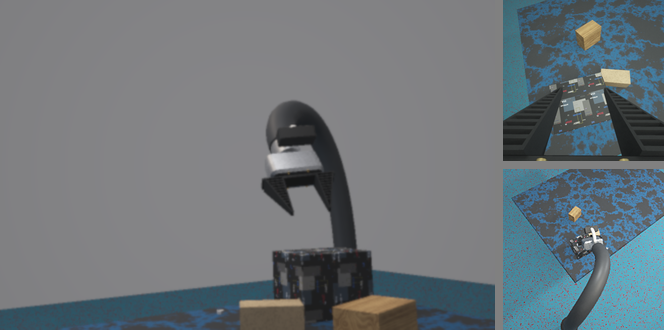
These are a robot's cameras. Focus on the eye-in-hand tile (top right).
- the spot at pixel <661, 101> depth (from camera): 24.7 centimetres
- the block at <588, 34> behind the box at <581, 103> (depth): 11.6 centimetres
- 3D dist the box at <581, 103> to the block at <588, 34>: 23.1 centimetres
- foreground pick, the spot at pixel <568, 124> vs the spot at pixel <629, 55>: the spot at pixel <568, 124>
- z offset the spot at pixel <578, 14> from the spot at pixel <541, 73>: 11.4 centimetres
- d(the spot at pixel <541, 73>, the spot at pixel <578, 14>): 35.0 centimetres
- the spot at pixel <632, 22> z distance from camera: 37.7 centimetres
- viewer distance to the spot at pixel <563, 48>: 35.4 centimetres
